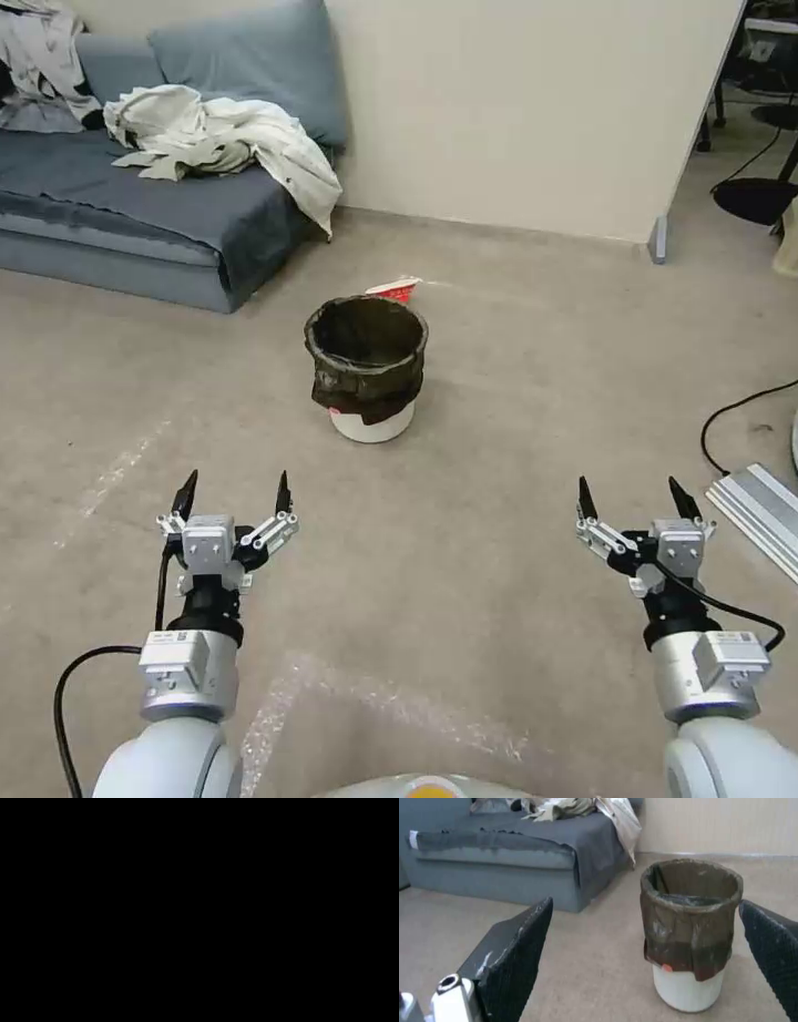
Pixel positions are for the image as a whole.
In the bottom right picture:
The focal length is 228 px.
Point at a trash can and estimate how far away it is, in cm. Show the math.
Pixel: (689, 931)
Edges: (644, 928), (732, 941)
Size in pixels = √((732 - 644)² + (941 - 928)²) = 89 px
True size ≈ 21.1 cm
Distance from the camera = focal length · true size / size in pixels = 228 · 21.1 / 89 = 54.1 cm
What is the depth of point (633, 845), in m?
1.343
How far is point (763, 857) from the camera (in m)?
1.371
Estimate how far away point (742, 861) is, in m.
1.363
